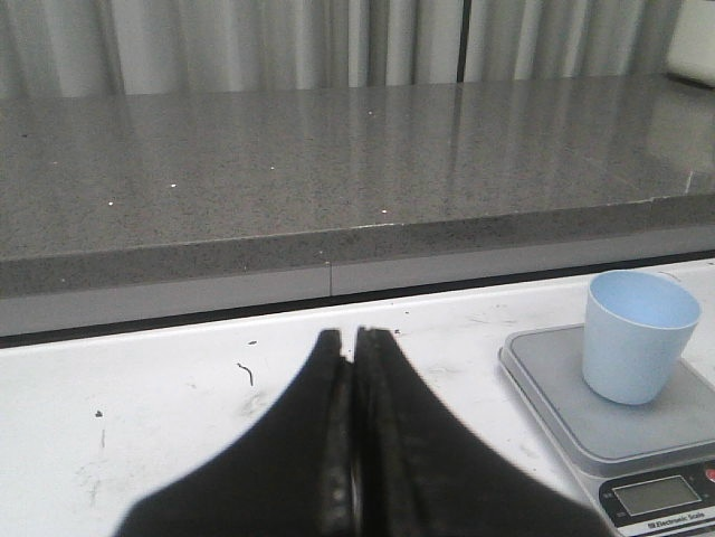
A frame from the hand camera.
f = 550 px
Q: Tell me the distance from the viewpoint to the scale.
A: The scale appears at a camera distance of 38 centimetres.
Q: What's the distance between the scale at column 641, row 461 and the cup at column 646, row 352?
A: The 3D distance between the scale at column 641, row 461 and the cup at column 646, row 352 comes to 7 centimetres.
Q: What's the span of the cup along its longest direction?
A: The true length of the cup, not its pixel size, is 10 centimetres.
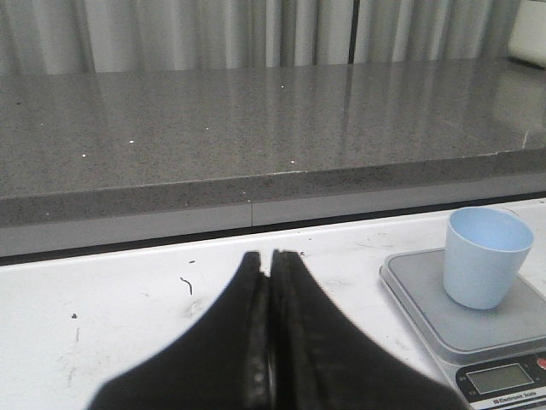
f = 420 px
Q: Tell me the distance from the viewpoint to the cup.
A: The cup appears at a camera distance of 39 centimetres.
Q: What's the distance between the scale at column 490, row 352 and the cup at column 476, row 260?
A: The 3D distance between the scale at column 490, row 352 and the cup at column 476, row 260 comes to 8 centimetres.
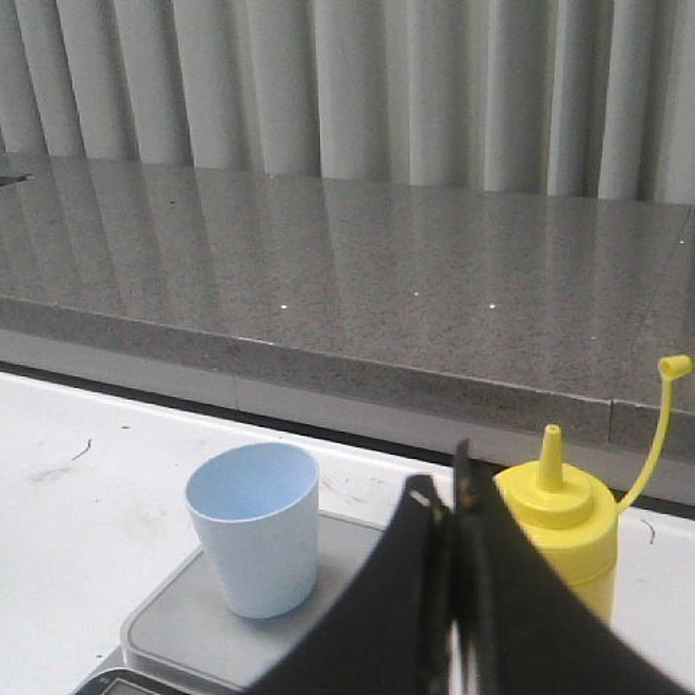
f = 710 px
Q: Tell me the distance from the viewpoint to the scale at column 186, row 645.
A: The scale at column 186, row 645 appears at a camera distance of 41 centimetres.
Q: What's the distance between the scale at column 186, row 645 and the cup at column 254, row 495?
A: The 3D distance between the scale at column 186, row 645 and the cup at column 254, row 495 comes to 9 centimetres.
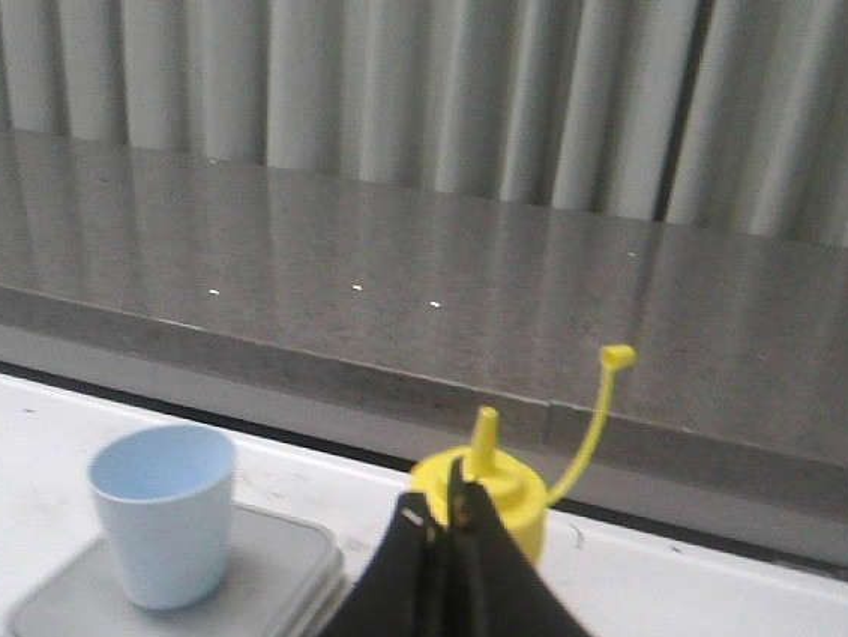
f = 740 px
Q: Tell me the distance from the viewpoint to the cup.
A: The cup appears at a camera distance of 42 centimetres.
